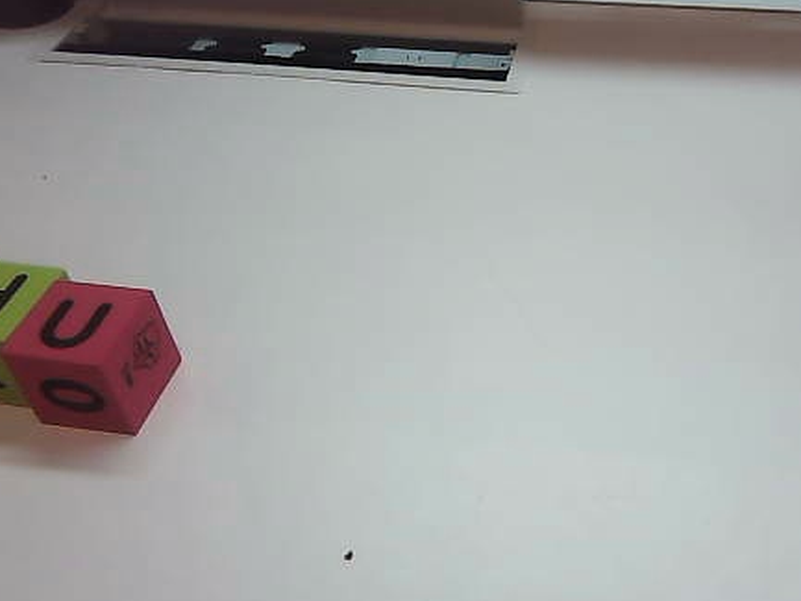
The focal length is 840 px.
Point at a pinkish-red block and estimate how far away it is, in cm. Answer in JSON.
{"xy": [93, 357], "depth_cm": 37.7}
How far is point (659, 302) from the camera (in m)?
0.473
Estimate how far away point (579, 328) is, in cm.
45.8
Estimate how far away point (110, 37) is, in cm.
69.8
